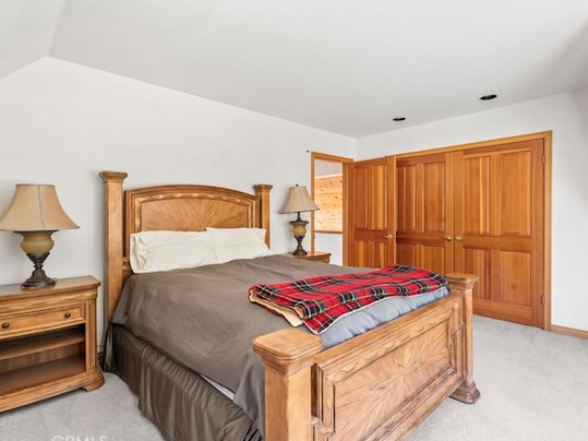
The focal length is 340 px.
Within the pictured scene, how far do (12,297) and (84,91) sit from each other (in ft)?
5.24

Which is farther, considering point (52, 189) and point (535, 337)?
point (535, 337)

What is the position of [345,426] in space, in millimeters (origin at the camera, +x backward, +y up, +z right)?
(-1276, -765, 192)

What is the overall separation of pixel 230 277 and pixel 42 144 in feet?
5.54

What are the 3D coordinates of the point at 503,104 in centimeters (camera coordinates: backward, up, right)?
(-355, 122, 221)

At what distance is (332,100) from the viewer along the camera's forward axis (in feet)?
11.4

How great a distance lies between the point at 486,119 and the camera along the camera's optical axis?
3.76 metres

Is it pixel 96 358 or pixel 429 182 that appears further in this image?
pixel 429 182

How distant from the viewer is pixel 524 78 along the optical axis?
2.87m

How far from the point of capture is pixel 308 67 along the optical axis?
106 inches

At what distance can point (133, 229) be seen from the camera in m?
2.91

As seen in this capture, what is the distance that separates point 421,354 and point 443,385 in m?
0.32

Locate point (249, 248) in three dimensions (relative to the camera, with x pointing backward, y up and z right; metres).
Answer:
(-3.28, -0.26, -0.42)

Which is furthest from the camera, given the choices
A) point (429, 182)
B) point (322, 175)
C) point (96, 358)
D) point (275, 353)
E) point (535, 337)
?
point (322, 175)

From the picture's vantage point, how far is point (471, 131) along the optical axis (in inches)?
153

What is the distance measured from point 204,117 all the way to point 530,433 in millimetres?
3446

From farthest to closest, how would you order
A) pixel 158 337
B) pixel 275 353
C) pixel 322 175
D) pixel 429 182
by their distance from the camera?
pixel 322 175
pixel 429 182
pixel 158 337
pixel 275 353

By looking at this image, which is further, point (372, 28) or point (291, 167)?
point (291, 167)

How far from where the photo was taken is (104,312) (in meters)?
2.79

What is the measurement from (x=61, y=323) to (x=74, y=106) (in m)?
1.61

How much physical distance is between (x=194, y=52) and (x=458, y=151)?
10.1ft

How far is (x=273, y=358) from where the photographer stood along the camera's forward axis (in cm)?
102

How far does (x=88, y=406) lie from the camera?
7.00 ft
